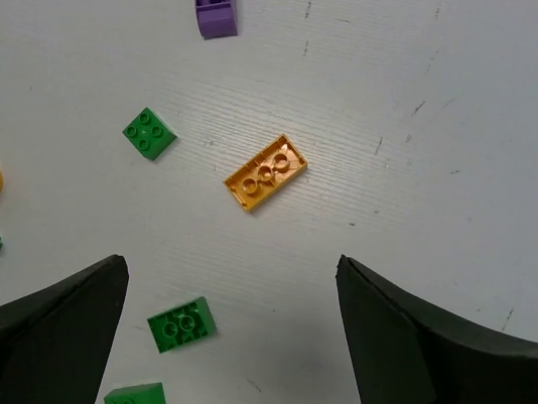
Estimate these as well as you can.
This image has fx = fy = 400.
Measured at the fingertips, my distance to the green square lego seen at (148, 134) is 22 centimeters.
Right now, the orange-yellow lego seen at (278, 164) is 19 centimeters from the gripper tips.
Moving straight along its axis, the tool tip reaches the level of the purple lego seen at (224, 24) after 26 centimeters.
Measured against the claw, the purple lego seen at (224, 24) lies left.
